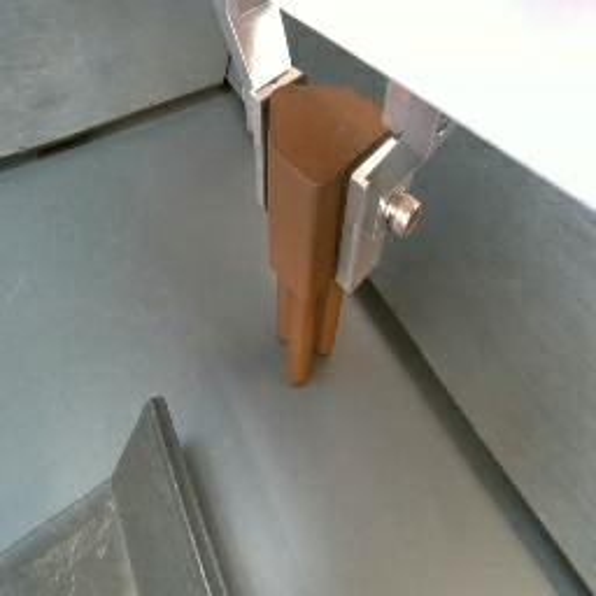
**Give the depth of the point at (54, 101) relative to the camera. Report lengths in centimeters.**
It's 26.4cm away.

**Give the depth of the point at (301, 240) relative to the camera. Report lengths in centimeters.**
It's 12.7cm away.

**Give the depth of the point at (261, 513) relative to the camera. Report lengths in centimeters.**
It's 15.9cm away.

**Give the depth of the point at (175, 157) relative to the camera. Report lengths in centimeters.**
It's 27.4cm away.

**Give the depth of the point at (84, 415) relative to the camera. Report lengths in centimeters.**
It's 17.7cm away.

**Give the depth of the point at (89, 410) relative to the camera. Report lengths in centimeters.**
It's 17.8cm away.

